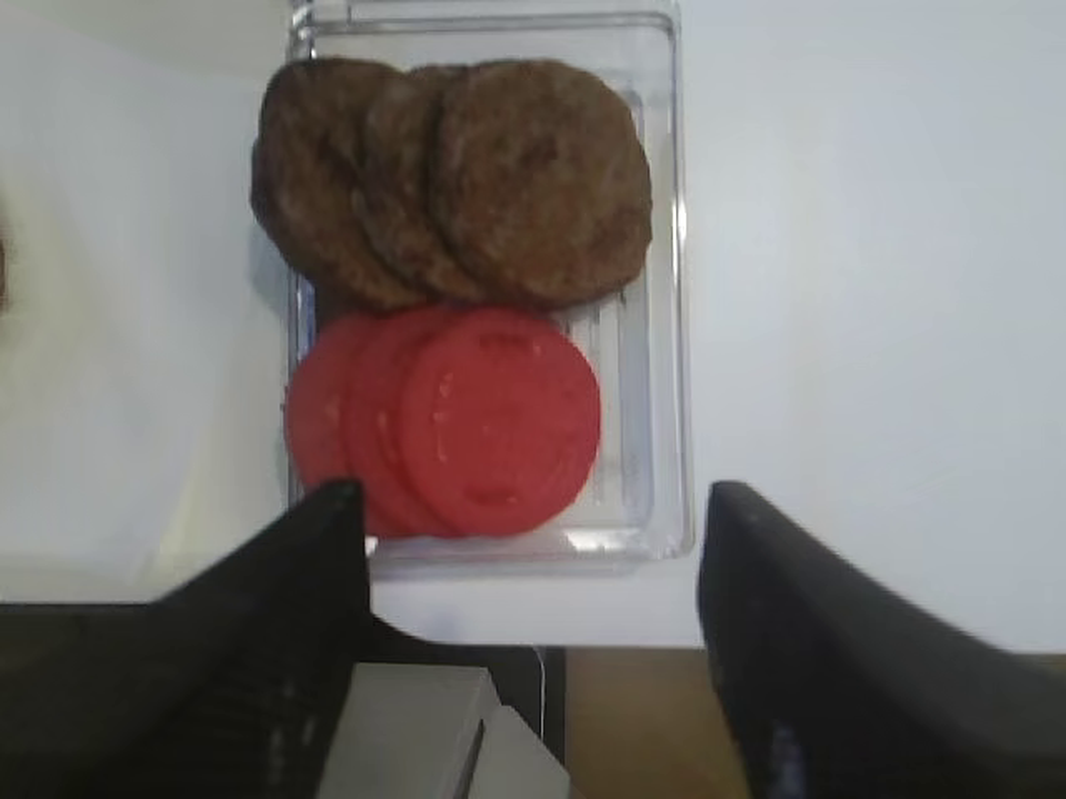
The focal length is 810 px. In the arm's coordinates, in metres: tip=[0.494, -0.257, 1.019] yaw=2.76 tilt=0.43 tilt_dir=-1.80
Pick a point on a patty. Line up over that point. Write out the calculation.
Patty: pixel (542, 182)
Going straight down, the gripper lands at: (565, 463)
Error right in the image ≈ -0.008 m
Error up in the image ≈ 0.099 m
Image right, in the arm's axes = (cos(yaw), sin(yaw)) = (cos(2.76), sin(2.76)) = (-0.928, 0.372)
Image up, in the arm's axes = (-sin(yaw), cos(yaw)) = (-0.372, -0.928)
Move = error right · image right + error up · image up = -0.008 · (-0.928, 0.372) + 0.099 · (-0.372, -0.928) = (-0.029, -0.095) m
Goal = tip + move = (0.494, -0.257) + (-0.029, -0.095) = (0.465, -0.352) m
Length of the move = √((-0.029)² + (-0.095)²) = 0.099 m
Already lined up (within 0.02 m)? 0.099 ≥ 0.02, so no
